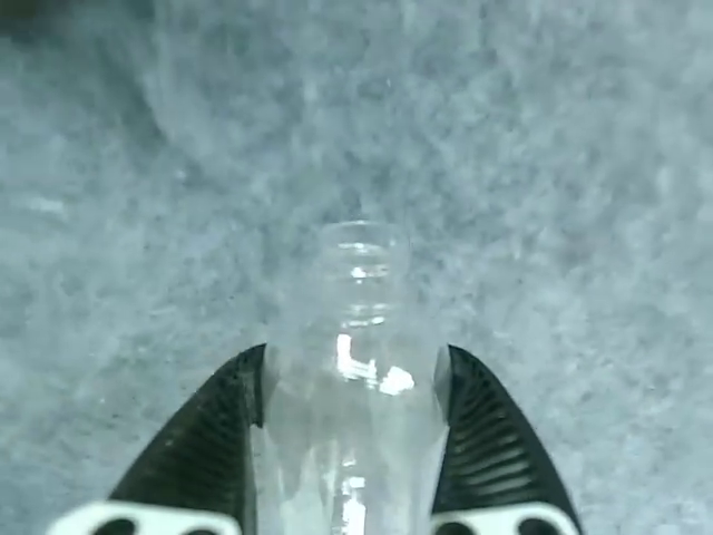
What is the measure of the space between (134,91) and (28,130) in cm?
2.8

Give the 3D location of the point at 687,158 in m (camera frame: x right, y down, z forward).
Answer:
(0.079, -0.027, 0.124)

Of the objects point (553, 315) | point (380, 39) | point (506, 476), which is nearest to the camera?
point (506, 476)

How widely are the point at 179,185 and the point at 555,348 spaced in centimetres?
10.9

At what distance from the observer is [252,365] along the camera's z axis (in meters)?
0.111

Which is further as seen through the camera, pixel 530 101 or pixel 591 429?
pixel 591 429

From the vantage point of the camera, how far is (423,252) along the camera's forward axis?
0.131 meters

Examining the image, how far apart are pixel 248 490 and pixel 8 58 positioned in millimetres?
109

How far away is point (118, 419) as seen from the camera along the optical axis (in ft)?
0.476

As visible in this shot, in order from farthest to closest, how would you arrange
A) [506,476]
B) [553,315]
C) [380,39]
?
[553,315]
[380,39]
[506,476]

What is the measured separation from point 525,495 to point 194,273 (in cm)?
9.4

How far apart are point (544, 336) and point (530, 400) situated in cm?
2.1

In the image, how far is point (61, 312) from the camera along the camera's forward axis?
0.439ft

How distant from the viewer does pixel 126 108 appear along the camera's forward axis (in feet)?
0.385

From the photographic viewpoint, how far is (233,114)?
0.118 metres

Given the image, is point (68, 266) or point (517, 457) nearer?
point (517, 457)

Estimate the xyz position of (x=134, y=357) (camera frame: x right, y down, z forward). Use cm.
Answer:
(-6.4, 2.5, 13.9)

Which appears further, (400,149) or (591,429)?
(591,429)

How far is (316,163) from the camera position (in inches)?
4.81

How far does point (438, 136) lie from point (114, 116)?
0.251 feet

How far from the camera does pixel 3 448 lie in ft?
0.485

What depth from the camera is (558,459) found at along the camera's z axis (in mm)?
155

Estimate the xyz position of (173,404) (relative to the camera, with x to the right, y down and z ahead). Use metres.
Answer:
(-0.056, 0.039, 0.144)
